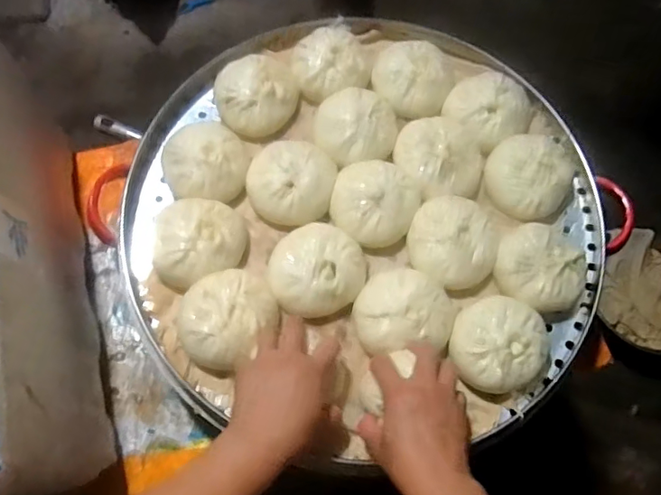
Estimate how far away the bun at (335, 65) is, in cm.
64.2
